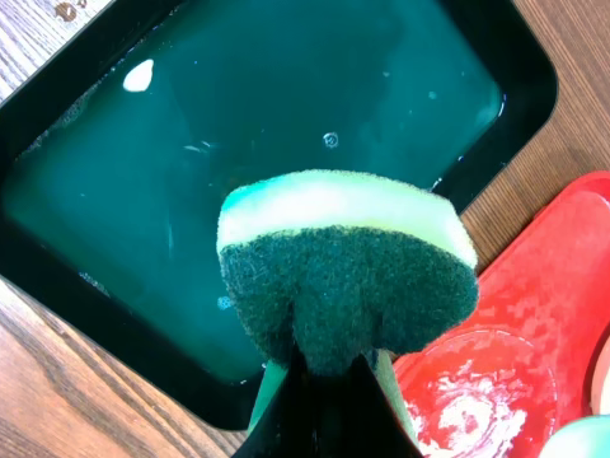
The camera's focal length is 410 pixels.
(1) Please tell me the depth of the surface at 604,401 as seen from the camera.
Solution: 299 millimeters
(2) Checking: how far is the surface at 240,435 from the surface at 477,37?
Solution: 284 millimeters
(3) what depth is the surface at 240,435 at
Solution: 260 millimeters
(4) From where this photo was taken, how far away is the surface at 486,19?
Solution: 227 millimeters
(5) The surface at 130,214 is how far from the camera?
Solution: 226 millimeters
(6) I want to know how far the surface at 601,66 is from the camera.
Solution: 272 millimeters
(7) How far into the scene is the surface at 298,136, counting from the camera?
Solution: 237 millimeters
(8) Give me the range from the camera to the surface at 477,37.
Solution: 240 millimeters
